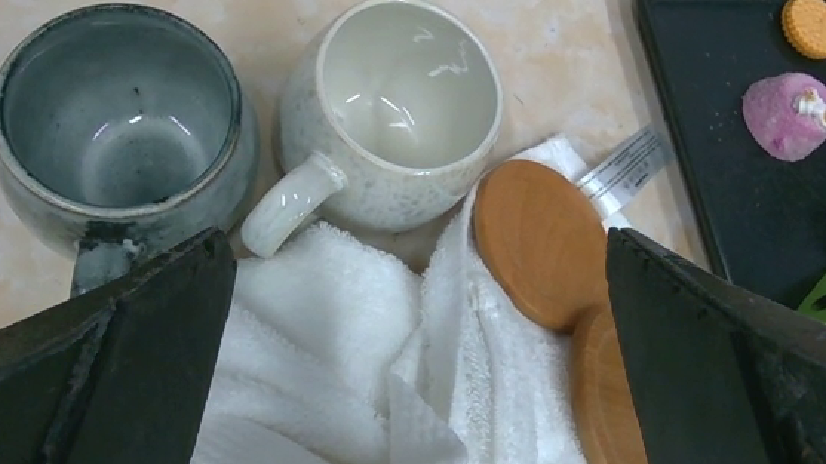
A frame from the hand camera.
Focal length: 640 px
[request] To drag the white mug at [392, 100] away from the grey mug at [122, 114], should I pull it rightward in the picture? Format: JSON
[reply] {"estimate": "yes"}
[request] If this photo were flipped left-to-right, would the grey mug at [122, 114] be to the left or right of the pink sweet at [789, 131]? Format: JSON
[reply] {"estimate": "right"}
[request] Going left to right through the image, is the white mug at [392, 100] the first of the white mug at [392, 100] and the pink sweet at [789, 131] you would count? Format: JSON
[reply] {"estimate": "yes"}
